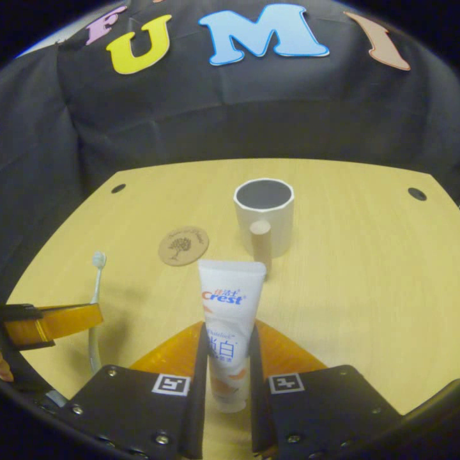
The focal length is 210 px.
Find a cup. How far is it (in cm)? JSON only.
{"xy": [262, 195], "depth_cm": 30.6}
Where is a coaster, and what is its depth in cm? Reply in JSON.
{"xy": [183, 245], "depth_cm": 34.7}
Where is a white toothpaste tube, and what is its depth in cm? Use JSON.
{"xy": [231, 280], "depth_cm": 11.3}
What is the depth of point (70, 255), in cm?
38.9
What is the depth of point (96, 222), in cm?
46.8
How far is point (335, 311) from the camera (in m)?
0.220
